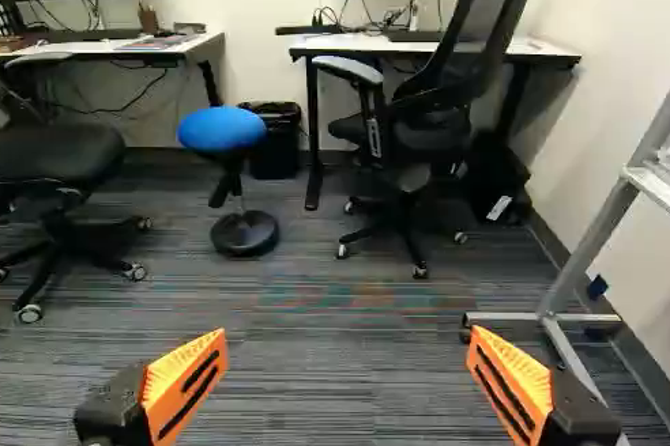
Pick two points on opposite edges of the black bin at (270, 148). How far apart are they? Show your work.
True size ≈ 44.6 cm
Endpoints: (270, 102), (270, 178)
Size in the image = 178 - 102 = 76 px
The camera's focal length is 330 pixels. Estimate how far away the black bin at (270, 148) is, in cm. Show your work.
Distance from the camera = focal length × true size / size in the image = 330 × 44.6 / 76 = 193.7 cm
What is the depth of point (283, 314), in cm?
127.5
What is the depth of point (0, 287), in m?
1.355
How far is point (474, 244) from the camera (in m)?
1.627
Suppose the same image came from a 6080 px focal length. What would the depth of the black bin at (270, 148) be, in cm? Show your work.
Distance from the camera = focal length × true size / size in the image = 6080 × 44.6 / 76 = 3568.0 cm
